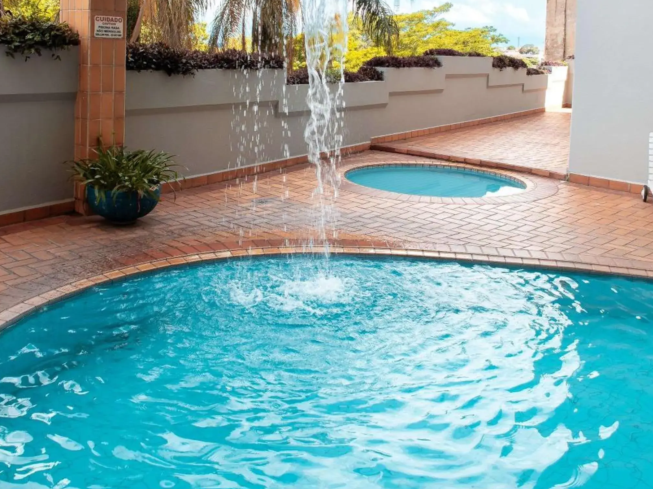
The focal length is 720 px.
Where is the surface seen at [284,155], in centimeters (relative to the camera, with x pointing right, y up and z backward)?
(-60, 127, -1022)

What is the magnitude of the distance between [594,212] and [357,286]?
3719mm

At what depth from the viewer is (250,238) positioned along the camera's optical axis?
6.69 metres

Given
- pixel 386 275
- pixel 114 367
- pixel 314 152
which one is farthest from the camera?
pixel 314 152

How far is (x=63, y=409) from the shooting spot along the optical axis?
396cm

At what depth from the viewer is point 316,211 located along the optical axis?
776 cm

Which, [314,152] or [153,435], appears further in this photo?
[314,152]

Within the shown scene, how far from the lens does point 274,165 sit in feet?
32.8

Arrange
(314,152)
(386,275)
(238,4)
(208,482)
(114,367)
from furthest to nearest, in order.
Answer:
(238,4) → (314,152) → (386,275) → (114,367) → (208,482)

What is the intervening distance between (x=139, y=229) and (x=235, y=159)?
2751 millimetres

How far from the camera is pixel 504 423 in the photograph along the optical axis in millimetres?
4008

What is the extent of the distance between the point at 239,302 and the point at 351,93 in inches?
262

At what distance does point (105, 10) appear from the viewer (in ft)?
22.4

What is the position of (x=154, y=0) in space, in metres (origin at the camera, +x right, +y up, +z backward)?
(-2.99, 4.24, -12.22)

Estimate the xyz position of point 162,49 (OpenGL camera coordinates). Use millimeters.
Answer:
(-1865, 2229, -8044)

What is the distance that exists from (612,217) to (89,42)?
5828 millimetres

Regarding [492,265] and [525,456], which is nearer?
[525,456]

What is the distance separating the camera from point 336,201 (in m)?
8.31

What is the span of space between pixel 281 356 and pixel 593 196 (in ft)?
19.1

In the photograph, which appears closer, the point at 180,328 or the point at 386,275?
the point at 180,328

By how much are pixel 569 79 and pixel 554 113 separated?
268cm

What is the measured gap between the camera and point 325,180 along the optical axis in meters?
9.39

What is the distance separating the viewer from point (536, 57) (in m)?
27.3
